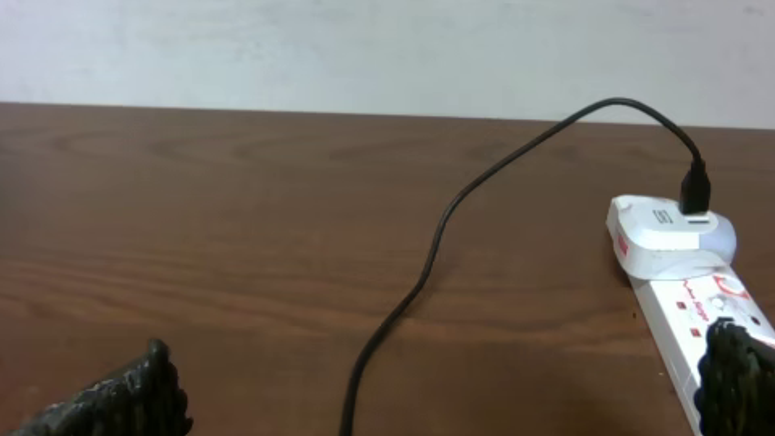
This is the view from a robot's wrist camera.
Distance between end-effector fingertips and the white adapter seen at column 675, row 246? No need to be exact. Don't use digits. twenty-seven centimetres
